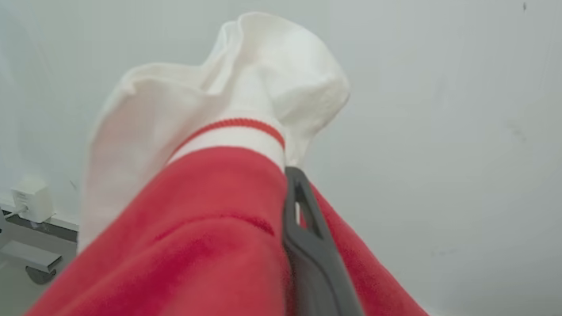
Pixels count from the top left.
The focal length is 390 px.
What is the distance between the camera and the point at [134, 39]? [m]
0.685 m

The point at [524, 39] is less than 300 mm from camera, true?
nope

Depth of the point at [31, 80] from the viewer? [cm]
82.9 cm

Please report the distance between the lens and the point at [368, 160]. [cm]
61.3 cm

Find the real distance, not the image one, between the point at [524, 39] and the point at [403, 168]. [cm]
23.4 cm

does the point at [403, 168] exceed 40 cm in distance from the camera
yep

